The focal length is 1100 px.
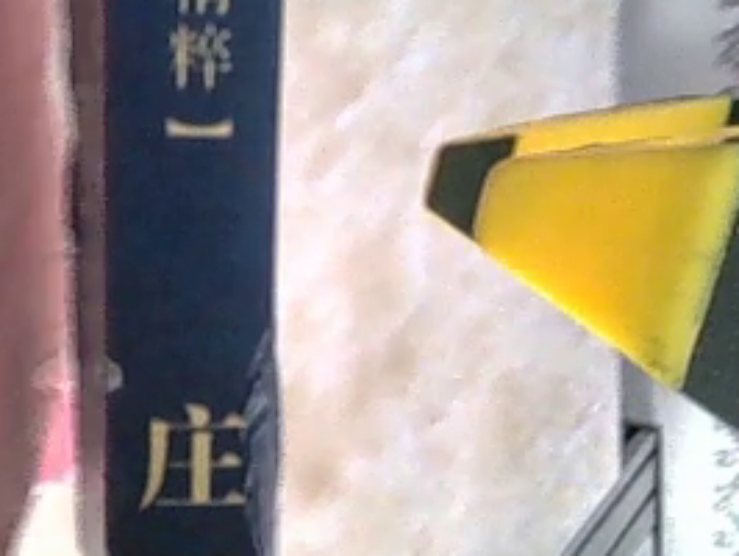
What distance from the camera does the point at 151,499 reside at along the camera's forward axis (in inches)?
2.32

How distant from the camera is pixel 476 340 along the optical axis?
514mm

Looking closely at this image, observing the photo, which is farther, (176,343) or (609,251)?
(609,251)

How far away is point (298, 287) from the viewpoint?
38.1 centimetres

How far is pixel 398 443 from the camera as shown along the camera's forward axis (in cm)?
45.4

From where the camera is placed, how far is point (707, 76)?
0.705 m

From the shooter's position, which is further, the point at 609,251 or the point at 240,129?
the point at 609,251

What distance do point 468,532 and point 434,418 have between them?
0.237 ft

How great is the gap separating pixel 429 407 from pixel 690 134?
0.260 meters

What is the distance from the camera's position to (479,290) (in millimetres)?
513

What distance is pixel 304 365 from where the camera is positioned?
388 millimetres

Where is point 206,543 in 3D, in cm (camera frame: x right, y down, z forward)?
(-0.9, 1.5, 6.0)

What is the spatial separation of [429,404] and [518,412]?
10.0 cm

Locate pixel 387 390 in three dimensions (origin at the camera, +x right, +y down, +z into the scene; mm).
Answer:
(6, 45, 443)

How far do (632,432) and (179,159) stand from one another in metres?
0.751

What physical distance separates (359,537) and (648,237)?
0.293 meters

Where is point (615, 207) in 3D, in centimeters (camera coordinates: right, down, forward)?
(3.5, -1.0, 16.8)

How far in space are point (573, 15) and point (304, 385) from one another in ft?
0.960

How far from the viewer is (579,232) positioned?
0.564 feet

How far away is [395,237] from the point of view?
1.446 ft
